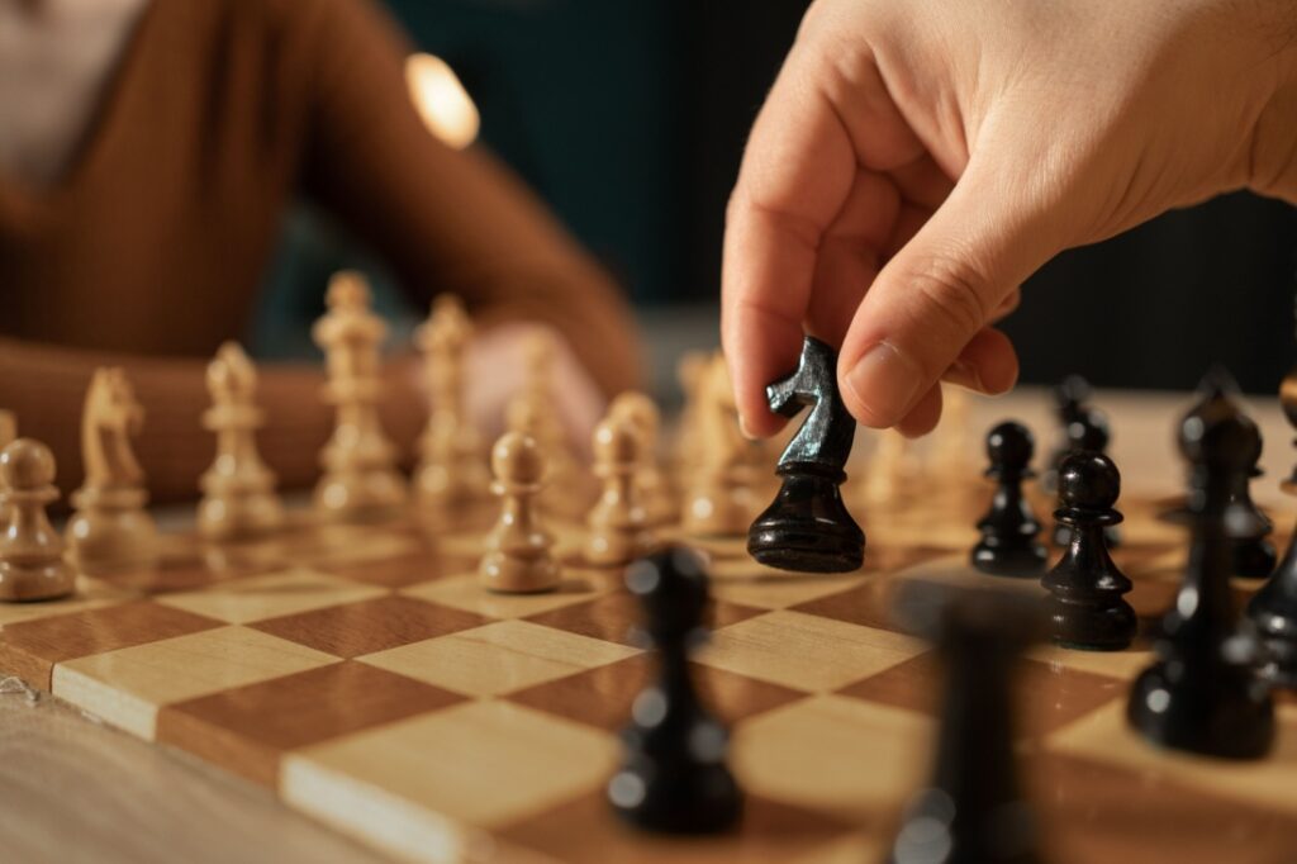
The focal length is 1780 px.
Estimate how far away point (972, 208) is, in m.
0.398
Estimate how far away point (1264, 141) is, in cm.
45.3
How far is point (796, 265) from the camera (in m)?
0.489
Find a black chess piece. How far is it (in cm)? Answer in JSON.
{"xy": [1205, 613], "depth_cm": 33.5}
